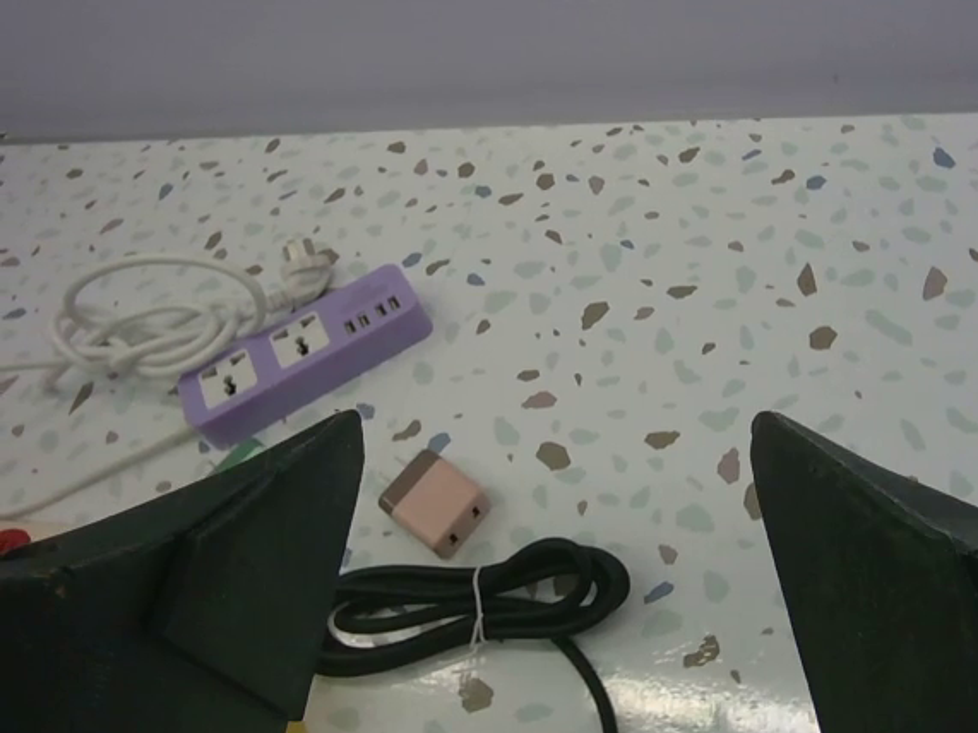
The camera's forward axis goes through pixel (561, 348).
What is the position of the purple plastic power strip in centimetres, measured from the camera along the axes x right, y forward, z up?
(-17.6, 41.5, -1.4)
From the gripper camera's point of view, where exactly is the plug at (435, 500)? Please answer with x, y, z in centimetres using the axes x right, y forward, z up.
(-6.6, 35.2, -8.0)
